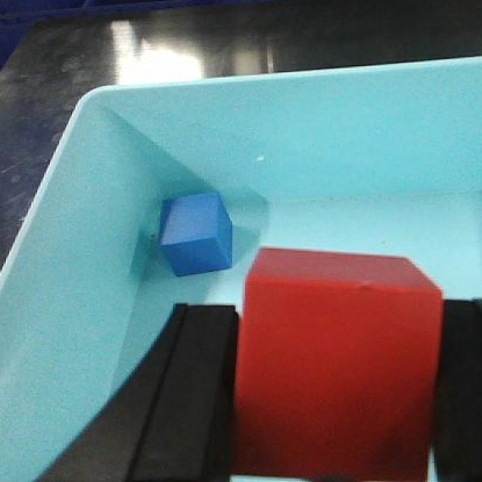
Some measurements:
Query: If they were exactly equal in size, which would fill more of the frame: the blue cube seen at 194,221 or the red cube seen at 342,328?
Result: the red cube
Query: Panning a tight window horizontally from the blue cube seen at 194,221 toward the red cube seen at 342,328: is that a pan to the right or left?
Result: right
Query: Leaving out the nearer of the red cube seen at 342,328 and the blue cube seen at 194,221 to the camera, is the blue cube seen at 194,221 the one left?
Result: yes
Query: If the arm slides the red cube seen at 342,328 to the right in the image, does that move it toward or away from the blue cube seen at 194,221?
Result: away from
